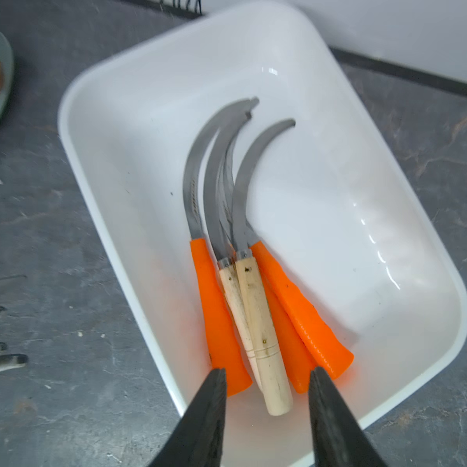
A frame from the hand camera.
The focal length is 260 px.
> What's the depth of the white storage box at (346,241) in this frame (mm)? Roughly is fine. Number only.
290
> Should the jaws be shifted right to match up with the white storage box at (346,241)?
Yes
